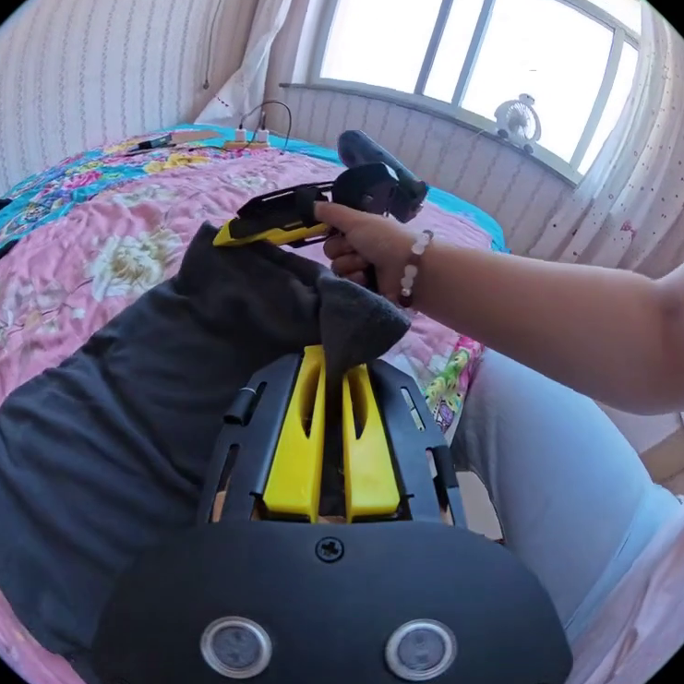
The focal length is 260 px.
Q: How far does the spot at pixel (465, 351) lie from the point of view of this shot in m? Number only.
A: 0.432
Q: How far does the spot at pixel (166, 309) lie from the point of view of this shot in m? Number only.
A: 0.302
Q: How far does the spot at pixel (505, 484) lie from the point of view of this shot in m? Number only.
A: 0.319
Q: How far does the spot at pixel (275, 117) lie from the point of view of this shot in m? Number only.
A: 1.831
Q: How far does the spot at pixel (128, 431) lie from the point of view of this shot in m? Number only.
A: 0.201
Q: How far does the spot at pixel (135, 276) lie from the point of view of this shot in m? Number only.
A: 0.358
